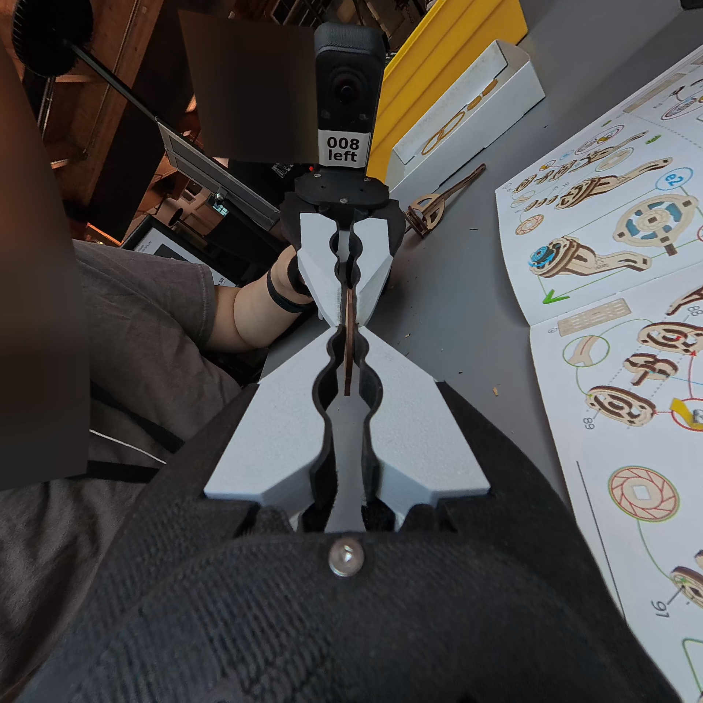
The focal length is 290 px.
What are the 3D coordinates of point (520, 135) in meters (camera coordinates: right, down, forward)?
(0.150, -0.192, 0.262)

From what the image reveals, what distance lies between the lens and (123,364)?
0.313 metres

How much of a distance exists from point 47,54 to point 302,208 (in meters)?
2.054

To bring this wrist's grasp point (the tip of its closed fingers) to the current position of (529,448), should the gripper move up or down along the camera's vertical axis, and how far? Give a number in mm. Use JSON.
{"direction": "down", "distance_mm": 53}

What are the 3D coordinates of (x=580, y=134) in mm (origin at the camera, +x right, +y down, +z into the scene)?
(155, -147, 200)

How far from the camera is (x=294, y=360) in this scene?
0.351 ft

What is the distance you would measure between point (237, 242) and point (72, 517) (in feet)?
4.117

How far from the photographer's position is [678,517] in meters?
0.081

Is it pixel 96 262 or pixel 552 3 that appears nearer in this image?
pixel 96 262

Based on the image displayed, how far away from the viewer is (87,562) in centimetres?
23.4

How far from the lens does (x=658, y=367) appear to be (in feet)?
0.323

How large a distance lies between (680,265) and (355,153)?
207 millimetres

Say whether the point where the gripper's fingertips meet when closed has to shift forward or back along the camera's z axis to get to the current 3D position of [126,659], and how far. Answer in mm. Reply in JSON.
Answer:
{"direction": "back", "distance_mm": 113}

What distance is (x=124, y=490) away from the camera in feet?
0.883

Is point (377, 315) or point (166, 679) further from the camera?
point (377, 315)

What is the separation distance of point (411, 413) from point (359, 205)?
0.599ft

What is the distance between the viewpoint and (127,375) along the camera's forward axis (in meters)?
0.312

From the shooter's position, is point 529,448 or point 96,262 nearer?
point 529,448

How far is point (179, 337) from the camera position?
38.2cm

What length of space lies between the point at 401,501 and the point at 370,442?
0.049 feet

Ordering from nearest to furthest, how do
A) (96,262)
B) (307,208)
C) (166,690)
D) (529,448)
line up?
(166,690)
(529,448)
(307,208)
(96,262)

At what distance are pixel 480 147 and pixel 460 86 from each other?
0.179 m

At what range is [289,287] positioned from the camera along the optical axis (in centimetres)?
30.5

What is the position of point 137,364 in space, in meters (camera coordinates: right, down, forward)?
(-0.234, 0.014, 0.322)

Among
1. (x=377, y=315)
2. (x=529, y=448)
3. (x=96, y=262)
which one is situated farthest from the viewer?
(x=96, y=262)

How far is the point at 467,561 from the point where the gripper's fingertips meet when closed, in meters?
0.116

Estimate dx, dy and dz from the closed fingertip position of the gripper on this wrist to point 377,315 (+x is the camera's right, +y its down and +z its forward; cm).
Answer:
(2.6, -2.1, 12.7)
